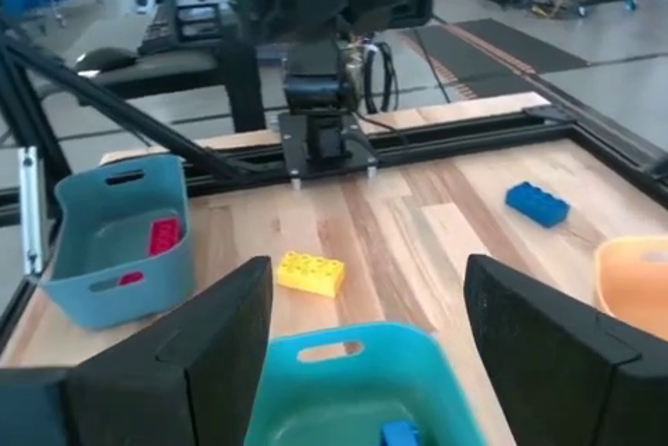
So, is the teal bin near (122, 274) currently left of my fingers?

yes

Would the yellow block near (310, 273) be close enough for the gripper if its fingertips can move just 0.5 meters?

yes

